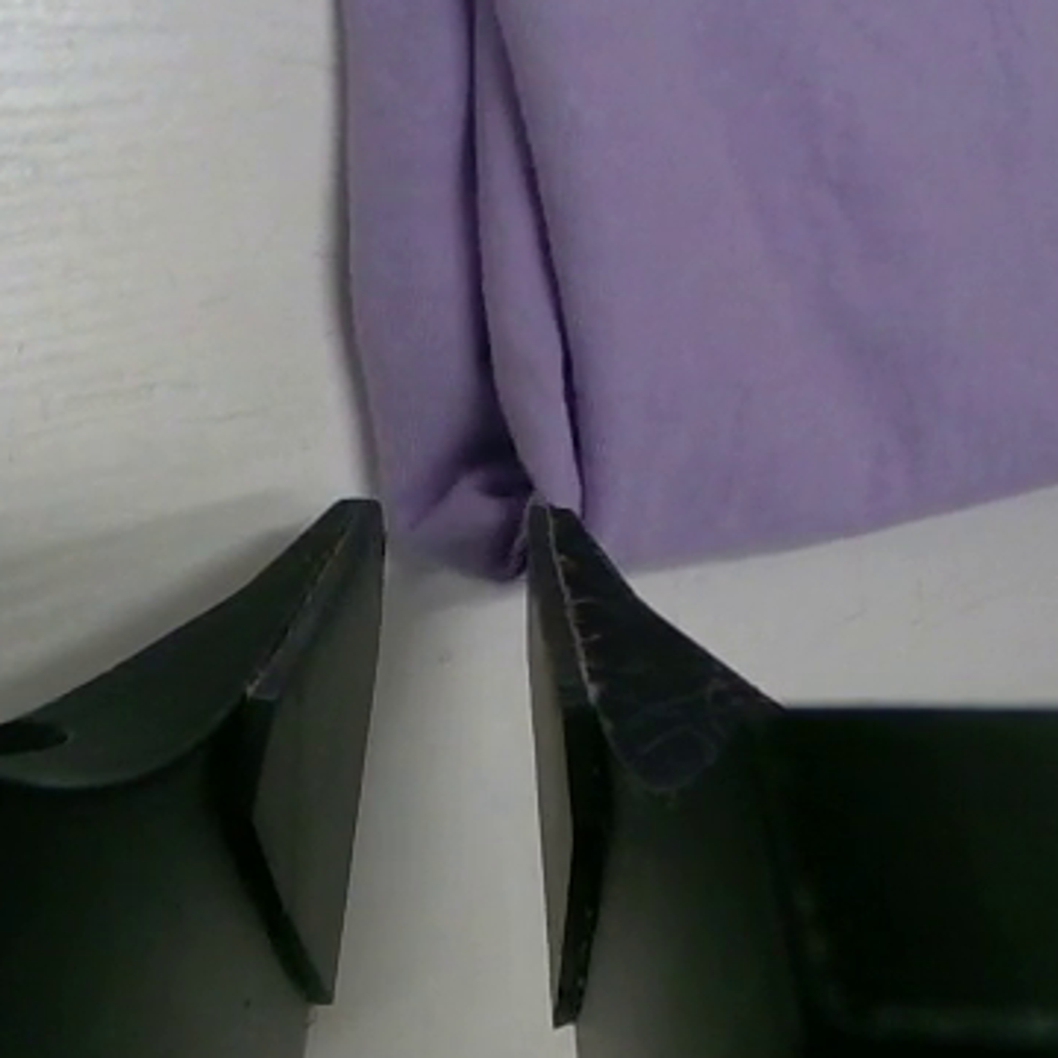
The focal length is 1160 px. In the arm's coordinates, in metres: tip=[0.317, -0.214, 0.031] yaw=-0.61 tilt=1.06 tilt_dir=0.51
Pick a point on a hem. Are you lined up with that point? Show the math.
Hem: pixel (868, 506)
Spot straight below the gripper: (392, 524)
Error right in the picture ≈ 0.094 m
Error up in the picture ≈ -0.002 m
Picture right, in the arm's axes = (cos(yaw), sin(yaw)) = (cos(-0.61), sin(-0.61)) = (0.820, -0.573)
Picture up, in the arm's axes = (-sin(yaw), cos(yaw)) = (0.573, 0.820)
Move = error right * picture right + error up * picture up = 0.094 * (0.820, -0.573) + (-0.002) * (0.573, 0.820) = (0.076, -0.056) m
Goal = tip + move = (0.317, -0.214) + (0.076, -0.056) = (0.393, -0.270) m
Distance to move = sqrt(0.076^2 + (-0.056)^2) = 0.094 m
Lined up (within 0.02 m)? 0.094 >= 0.02, so no
